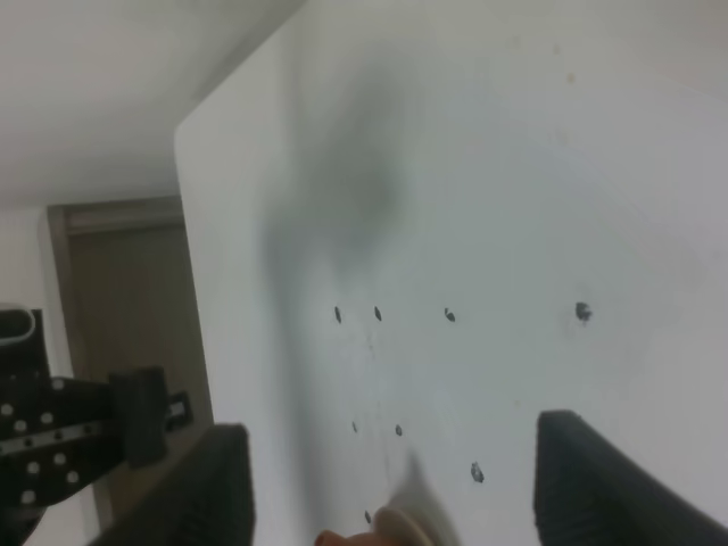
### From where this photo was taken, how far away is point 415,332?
approximately 41.7cm

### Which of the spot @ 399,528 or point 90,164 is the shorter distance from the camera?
the spot @ 399,528

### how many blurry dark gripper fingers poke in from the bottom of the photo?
two of them

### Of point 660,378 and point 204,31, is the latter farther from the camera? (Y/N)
Y

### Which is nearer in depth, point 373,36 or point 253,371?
point 373,36

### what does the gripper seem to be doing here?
maybe reaching for the orange-brown thing, but it's hard to tell

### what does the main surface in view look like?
it's a plain white surface with a scattering of small dark marks on it.

